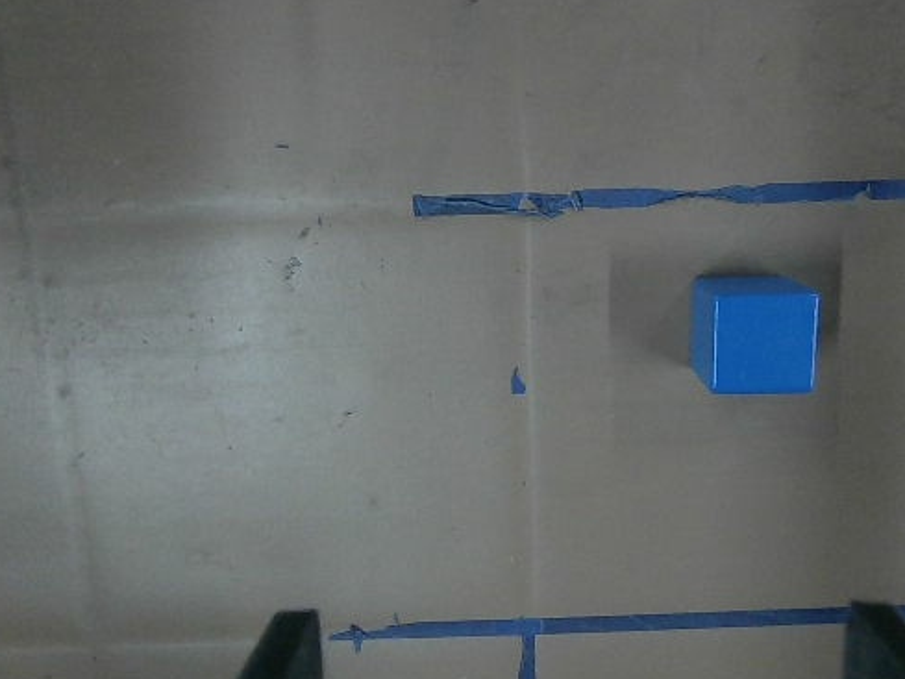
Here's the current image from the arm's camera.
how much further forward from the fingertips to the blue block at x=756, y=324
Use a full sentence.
Counting only the direction the gripper points, the blue block at x=756, y=324 is ahead of the jaw tips by 24.5 cm.
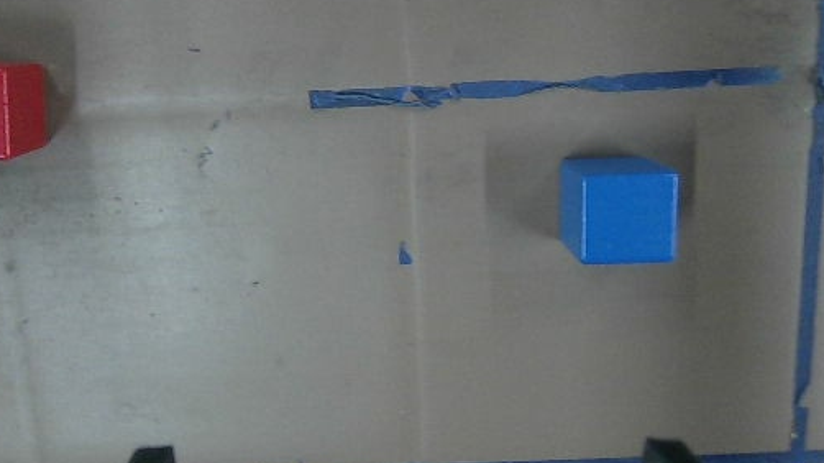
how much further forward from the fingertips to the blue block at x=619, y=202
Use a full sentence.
Counting only the direction the gripper points, the blue block at x=619, y=202 is ahead of the jaw tips by 23.9 cm.
